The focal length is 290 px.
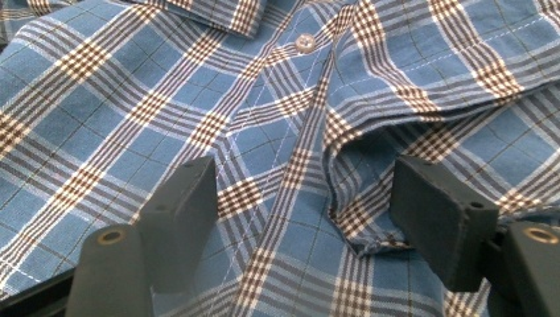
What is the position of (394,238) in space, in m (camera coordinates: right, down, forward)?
(0.035, 0.024, 0.087)

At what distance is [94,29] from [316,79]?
10.0 centimetres

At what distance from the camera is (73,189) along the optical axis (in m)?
0.108

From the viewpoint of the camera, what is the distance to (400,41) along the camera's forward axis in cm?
11.3

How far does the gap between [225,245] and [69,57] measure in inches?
3.88

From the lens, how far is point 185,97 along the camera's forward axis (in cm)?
13.6

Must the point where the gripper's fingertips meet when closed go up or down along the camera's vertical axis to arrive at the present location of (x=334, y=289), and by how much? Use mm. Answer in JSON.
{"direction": "down", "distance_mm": 35}

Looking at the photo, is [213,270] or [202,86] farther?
[202,86]

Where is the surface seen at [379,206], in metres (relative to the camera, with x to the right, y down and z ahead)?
(0.033, 0.016, 0.096)

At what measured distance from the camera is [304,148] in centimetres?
11.7

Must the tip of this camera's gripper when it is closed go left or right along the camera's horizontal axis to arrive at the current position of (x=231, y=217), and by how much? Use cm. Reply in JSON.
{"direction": "left", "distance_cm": 2.5}

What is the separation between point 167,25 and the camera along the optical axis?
14.4 centimetres

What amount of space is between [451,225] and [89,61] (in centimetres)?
14.1

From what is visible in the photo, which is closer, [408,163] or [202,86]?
[408,163]

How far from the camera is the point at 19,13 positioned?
157mm

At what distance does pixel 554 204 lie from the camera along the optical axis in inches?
3.73

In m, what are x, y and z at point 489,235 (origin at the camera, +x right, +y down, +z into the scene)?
(0.046, 0.017, 0.063)

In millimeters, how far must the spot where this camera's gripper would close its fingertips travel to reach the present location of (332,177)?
20

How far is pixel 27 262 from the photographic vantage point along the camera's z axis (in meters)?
0.094

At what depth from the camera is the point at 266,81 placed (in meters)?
0.139

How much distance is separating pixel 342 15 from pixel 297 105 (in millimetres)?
59

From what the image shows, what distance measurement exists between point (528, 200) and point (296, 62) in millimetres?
109

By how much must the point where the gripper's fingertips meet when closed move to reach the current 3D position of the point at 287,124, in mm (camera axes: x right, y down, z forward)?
(-6, -21, 12)

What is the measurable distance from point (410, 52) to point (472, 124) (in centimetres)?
3.6

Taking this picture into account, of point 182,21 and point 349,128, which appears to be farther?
point 182,21
